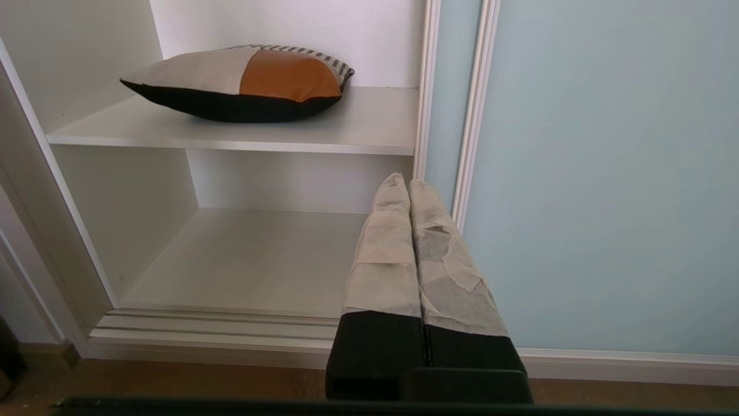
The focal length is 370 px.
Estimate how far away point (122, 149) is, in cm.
86.4
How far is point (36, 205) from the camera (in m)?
0.687
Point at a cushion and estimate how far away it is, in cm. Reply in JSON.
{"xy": [250, 82], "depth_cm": 67.5}
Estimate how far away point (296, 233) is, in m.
1.153
